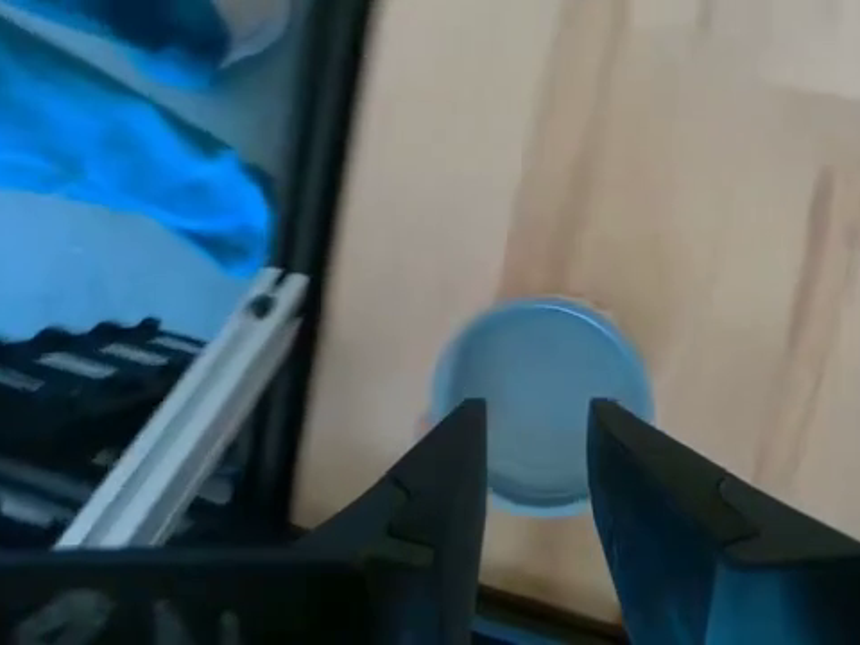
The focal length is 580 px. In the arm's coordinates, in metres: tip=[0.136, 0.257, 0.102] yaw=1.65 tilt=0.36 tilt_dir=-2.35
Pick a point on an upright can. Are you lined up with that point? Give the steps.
Upright can: at (541, 404)
Spot straight below the gripper: (574, 370)
Gap right in the image ≈ -0.009 m
Gap up in the image ≈ -0.010 m
Image right, in the arm's axes = (cos(yaw), sin(yaw)) = (cos(1.65), sin(1.65)) = (-0.079, 0.997)
Image up, in the arm's axes = (-sin(yaw), cos(yaw)) = (-0.997, -0.079)
Move = gap right · image right + gap up · image up = -0.009 · (-0.079, 0.997) + (-0.010) · (-0.997, -0.079) = (0.011, -0.008) m
New position = tip + move = (0.136, 0.257) + (0.011, -0.008) = (0.147, 0.249) m
Length of the move = √(0.011² + (-0.008)²) = 0.014 m
Lined up (within 0.02 m)? 0.014 < 0.02, so yes
